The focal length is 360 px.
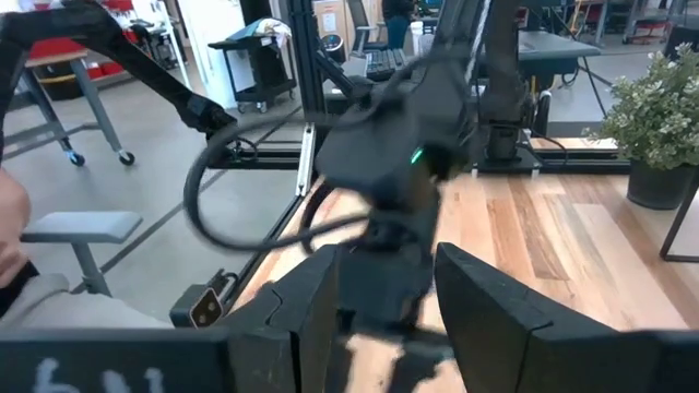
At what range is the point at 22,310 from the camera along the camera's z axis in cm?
67.1

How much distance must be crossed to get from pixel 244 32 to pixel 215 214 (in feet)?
7.204

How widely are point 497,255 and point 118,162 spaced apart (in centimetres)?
363.7

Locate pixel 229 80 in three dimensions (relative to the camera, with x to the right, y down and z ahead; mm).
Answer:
(-1319, -1269, 3785)

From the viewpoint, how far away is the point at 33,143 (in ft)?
10.554

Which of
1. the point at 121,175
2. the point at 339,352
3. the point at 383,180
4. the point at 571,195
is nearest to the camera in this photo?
the point at 383,180

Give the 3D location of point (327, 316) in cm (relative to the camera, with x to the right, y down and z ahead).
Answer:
(-0.6, 2.8, 8.5)

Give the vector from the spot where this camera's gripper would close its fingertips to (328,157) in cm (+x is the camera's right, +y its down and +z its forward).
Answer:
(-2.6, -4.5, 11.9)

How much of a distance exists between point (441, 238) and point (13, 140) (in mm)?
3960

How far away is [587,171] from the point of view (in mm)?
643

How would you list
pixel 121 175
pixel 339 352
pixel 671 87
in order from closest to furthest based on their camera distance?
pixel 339 352
pixel 671 87
pixel 121 175

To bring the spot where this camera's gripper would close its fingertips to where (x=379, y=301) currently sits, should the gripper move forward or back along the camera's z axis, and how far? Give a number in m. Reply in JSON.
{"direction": "forward", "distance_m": 0.100}

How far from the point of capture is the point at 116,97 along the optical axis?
5.374 metres

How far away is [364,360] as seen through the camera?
0.355 m

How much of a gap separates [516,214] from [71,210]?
9.757 feet

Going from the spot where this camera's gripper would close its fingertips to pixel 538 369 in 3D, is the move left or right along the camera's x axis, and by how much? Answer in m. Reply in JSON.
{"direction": "right", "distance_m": 0.018}

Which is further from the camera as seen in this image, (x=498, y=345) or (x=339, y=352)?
(x=339, y=352)

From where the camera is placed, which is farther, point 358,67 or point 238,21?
point 238,21

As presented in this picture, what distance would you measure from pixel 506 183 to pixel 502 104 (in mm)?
143

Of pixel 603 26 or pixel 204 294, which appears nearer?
pixel 204 294

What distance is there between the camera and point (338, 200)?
64.4cm

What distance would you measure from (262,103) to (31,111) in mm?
2097

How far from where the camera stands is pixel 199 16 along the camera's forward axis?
3.589 meters

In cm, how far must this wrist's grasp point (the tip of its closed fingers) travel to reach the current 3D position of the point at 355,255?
10.8

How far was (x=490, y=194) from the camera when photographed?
60.9cm

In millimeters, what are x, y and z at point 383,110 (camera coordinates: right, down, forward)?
(21, -58, 233)

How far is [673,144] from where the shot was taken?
1.426 feet
